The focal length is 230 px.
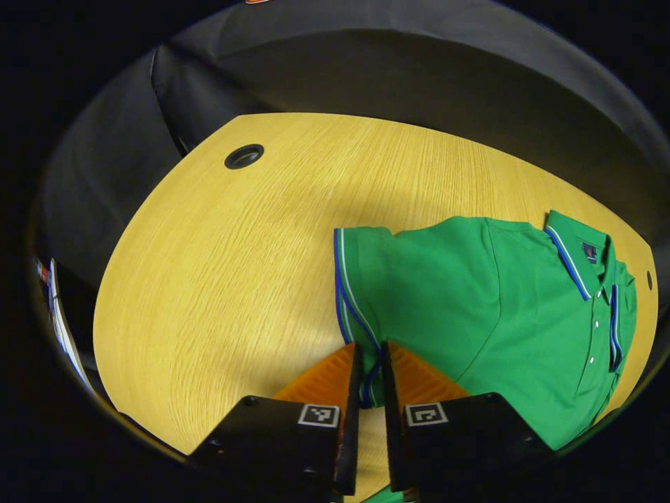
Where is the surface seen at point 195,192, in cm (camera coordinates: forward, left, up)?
(22.2, 17.0, 7.9)

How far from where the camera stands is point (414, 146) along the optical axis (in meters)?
0.226

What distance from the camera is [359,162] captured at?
0.216 metres

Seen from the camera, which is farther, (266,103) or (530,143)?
(266,103)

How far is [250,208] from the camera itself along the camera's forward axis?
19.9cm

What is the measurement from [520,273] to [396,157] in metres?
0.181

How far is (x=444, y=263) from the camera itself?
0.151m

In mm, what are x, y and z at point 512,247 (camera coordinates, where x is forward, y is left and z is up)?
(150, -153, 5)

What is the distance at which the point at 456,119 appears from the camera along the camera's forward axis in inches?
8.11

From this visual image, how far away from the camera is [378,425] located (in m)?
0.105

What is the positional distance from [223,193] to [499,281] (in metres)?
0.277

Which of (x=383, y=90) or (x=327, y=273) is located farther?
(x=383, y=90)

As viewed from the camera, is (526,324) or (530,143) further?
(530,143)

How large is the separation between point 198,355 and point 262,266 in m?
0.102

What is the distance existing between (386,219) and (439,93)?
0.649 feet

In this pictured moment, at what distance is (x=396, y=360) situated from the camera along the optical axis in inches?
4.30

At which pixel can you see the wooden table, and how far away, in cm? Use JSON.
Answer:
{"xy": [222, 279], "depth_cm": 16.6}

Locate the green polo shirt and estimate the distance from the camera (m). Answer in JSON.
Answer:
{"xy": [487, 314], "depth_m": 0.128}

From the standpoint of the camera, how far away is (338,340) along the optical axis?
138 millimetres
